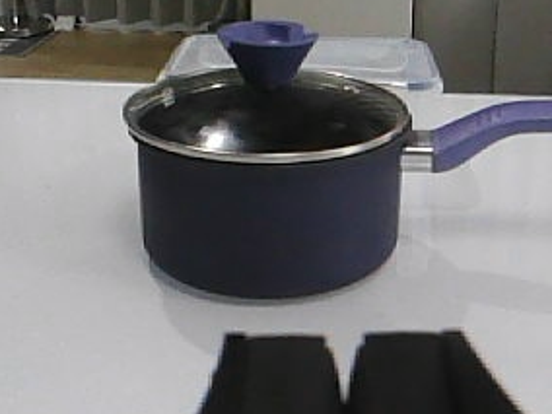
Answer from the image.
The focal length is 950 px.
The distance between the camera and pixel x=22, y=343 comes out to 51.5 centimetres.
The distance between the camera and pixel x=438, y=168 comes out to 58.1 centimetres.
The distance between the camera and pixel x=350, y=96 comes out to 59.9 centimetres.
The distance between the camera and pixel x=74, y=177 comes out to 72.2 centimetres.
The distance between the camera and pixel x=115, y=88 comes out to 93.1 centimetres.
The distance between the camera and pixel x=517, y=207 comes out to 67.8 centimetres.
A straight line from pixel x=438, y=168 to pixel x=115, y=88 would be 44.2 centimetres long.
The z-distance from the camera to pixel x=531, y=278 is 58.1 centimetres.
